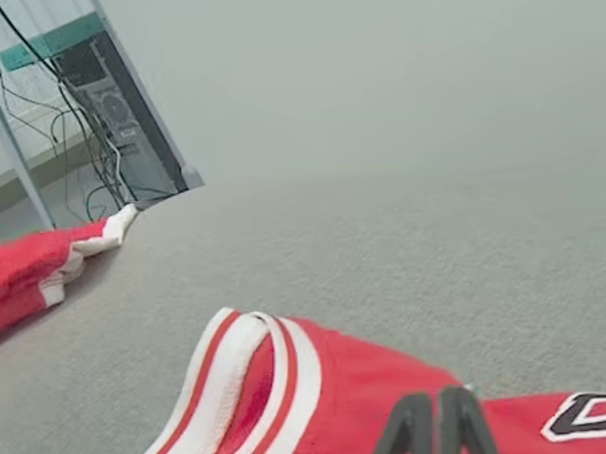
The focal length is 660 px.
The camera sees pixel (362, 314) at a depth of 32.1 centimeters.
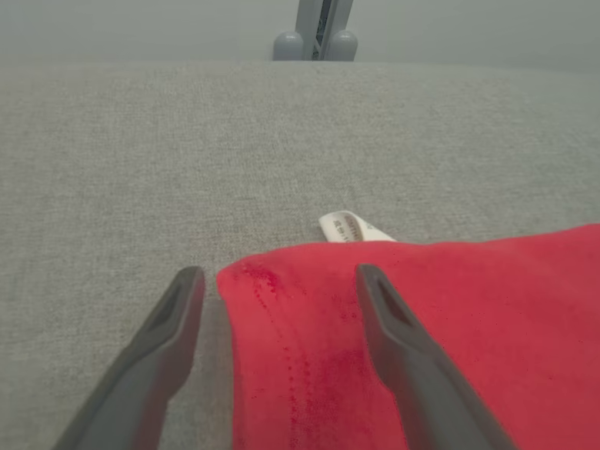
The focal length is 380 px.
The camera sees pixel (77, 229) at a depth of 13.6 centimeters.
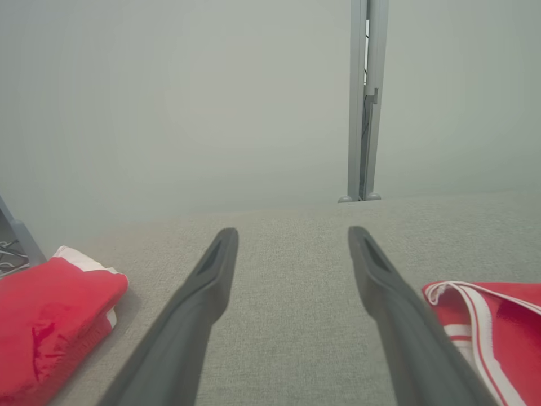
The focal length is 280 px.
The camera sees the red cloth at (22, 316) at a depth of 23.9 centimeters.
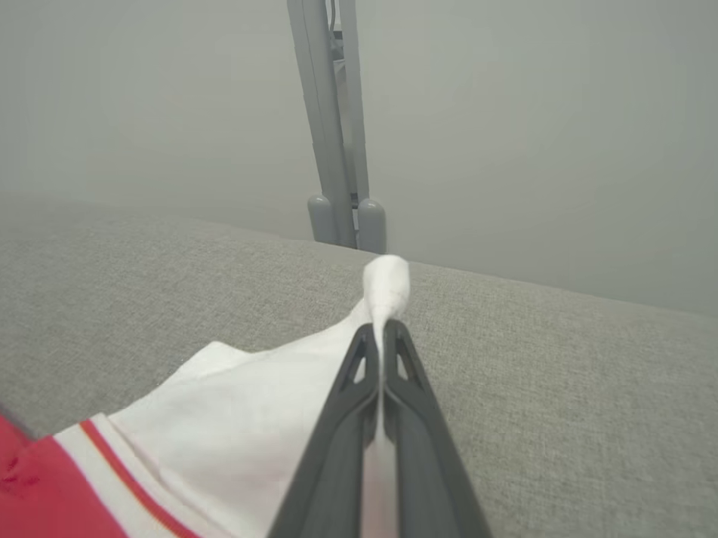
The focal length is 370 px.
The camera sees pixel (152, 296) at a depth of 22.9 centimeters.
